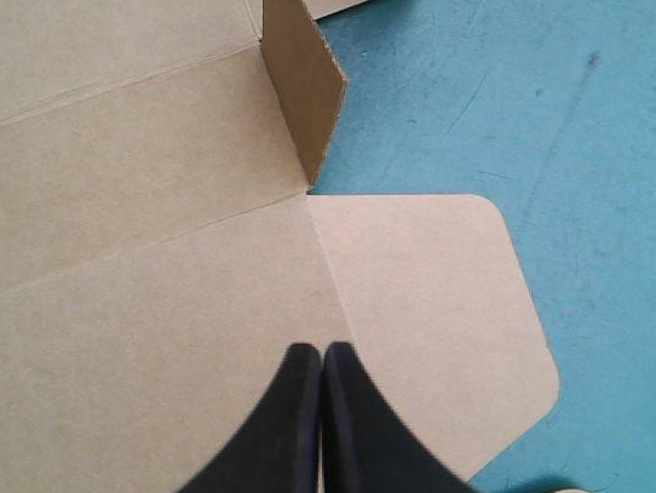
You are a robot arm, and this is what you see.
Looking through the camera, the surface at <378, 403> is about 3.7 inches away.
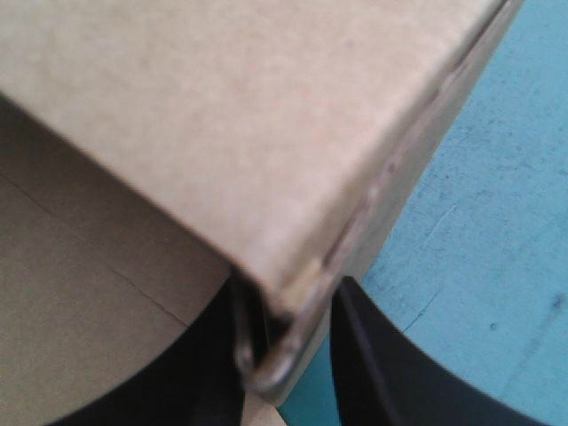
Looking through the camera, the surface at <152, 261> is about 9.1 inches away.
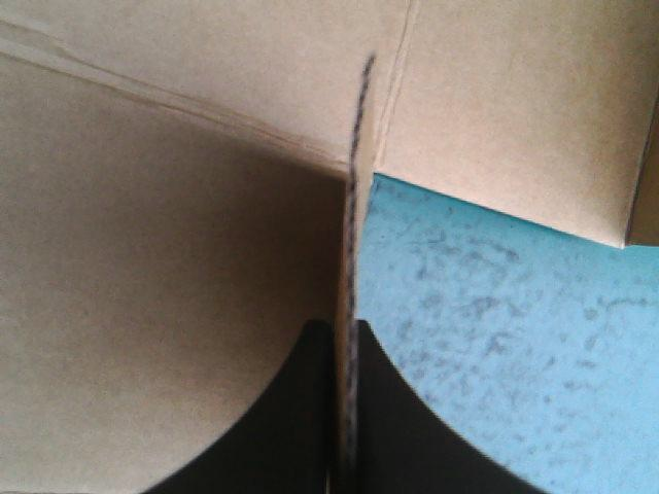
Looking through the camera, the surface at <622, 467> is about 8.3 inches away.
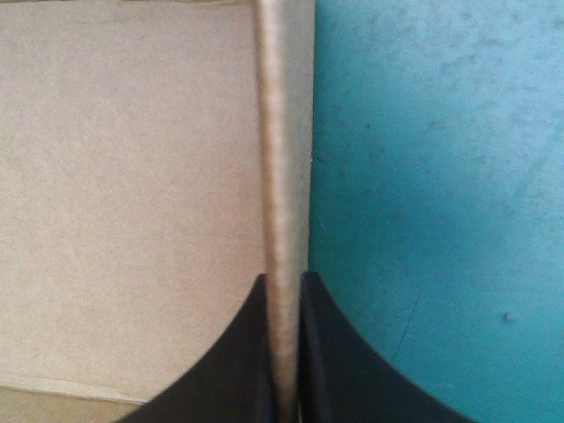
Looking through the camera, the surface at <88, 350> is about 8.2 inches away.
